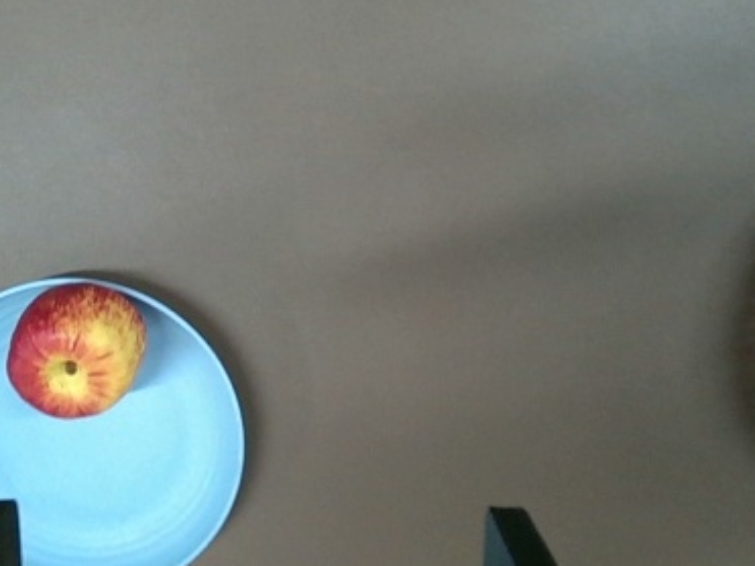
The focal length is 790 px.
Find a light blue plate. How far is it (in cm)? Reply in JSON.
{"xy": [123, 491], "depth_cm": 48.7}
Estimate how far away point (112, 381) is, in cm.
41.4
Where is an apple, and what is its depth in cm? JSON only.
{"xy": [78, 347], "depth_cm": 40.4}
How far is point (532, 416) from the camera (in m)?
0.489
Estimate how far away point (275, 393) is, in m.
0.485
